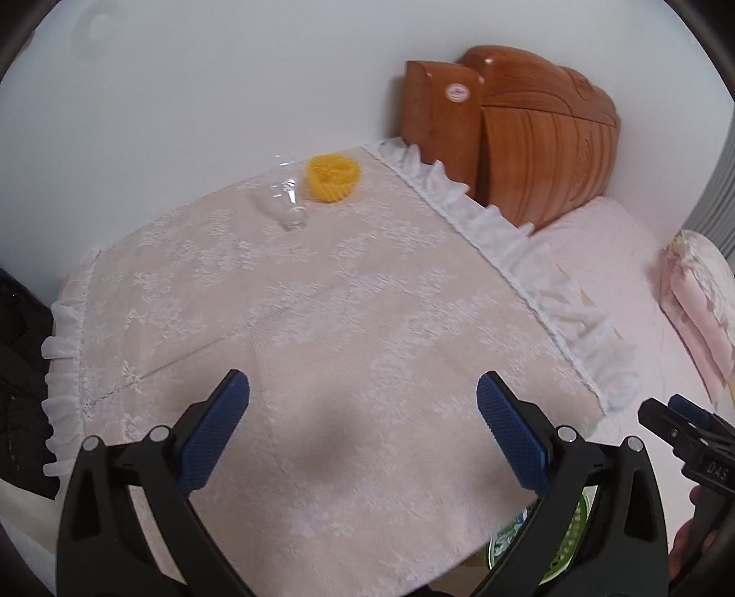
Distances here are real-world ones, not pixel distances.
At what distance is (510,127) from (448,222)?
35.2 cm

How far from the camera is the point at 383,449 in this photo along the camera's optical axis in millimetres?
209

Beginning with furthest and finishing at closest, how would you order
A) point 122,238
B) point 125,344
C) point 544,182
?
point 544,182
point 122,238
point 125,344

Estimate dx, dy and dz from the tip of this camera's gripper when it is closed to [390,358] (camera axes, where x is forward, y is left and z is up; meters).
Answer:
(0.127, -0.026, -0.019)

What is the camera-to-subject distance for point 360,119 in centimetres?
45.6

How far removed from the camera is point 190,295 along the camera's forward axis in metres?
0.30

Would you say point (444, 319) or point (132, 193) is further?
point (132, 193)

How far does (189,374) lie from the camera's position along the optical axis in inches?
9.56

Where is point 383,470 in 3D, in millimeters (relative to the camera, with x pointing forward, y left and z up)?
(198, -17, -137)

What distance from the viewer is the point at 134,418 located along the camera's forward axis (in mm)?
208

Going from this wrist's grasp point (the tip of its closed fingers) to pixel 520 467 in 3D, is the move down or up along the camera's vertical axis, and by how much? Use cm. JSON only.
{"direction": "down", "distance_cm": 1.8}

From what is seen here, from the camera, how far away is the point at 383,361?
0.26m

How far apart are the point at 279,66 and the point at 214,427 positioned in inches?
18.31

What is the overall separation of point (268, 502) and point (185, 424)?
168 millimetres

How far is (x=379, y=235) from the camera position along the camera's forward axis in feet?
1.17

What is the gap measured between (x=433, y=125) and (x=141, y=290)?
1.720ft

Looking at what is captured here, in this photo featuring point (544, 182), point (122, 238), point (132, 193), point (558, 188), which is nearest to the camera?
point (132, 193)

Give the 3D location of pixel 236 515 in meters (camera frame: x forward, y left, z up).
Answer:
(0.168, 0.105, -0.180)

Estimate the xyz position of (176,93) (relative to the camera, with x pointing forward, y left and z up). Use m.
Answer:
(0.256, 0.266, 0.294)

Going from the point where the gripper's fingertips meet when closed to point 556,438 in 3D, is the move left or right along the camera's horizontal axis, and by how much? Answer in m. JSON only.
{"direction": "right", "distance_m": 0.057}

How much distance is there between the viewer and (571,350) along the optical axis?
24.8 centimetres

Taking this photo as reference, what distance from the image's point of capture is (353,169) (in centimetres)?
37.9

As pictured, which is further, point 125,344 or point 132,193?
point 132,193

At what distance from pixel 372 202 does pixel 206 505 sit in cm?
42.1

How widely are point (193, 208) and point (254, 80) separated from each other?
23.2cm

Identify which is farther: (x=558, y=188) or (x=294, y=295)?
(x=558, y=188)

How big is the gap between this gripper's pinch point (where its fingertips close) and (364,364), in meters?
0.13
